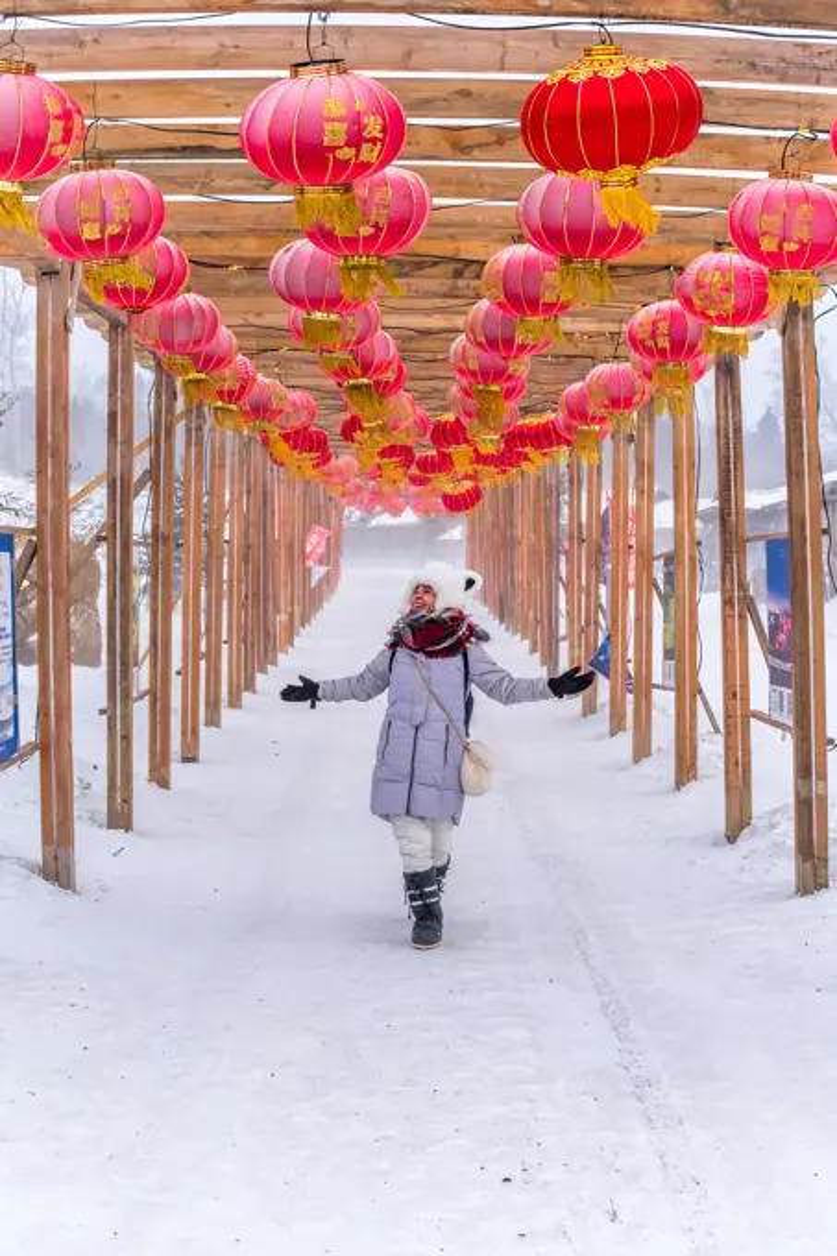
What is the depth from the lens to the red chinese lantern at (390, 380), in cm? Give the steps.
Edge pixels: (403, 362), (376, 392)
Physical size across the view: about 30.9 cm
Apparent size = sqrt((403 - 376)^2 + (392 - 362)^2) = 40 px
Focal length: about 1250 px
Distance = focal length * physical size / apparent size = 1250 * 30.9 / 40 = 965.6 cm
